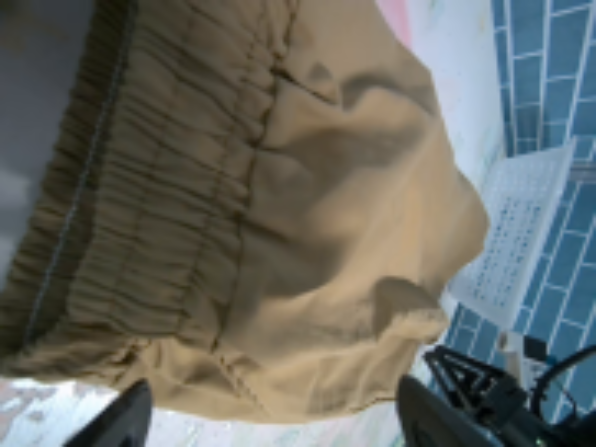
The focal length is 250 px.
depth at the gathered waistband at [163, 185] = 9.8 cm
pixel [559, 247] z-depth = 63.8 cm
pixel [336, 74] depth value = 14.1 cm
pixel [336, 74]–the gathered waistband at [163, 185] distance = 10.5 cm
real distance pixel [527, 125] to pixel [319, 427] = 68.2 cm
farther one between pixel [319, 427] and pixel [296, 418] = pixel [319, 427]
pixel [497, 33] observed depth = 42.7 cm
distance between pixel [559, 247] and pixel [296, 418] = 75.3 cm
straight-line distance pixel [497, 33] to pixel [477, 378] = 46.8 cm
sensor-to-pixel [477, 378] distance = 33.8 cm
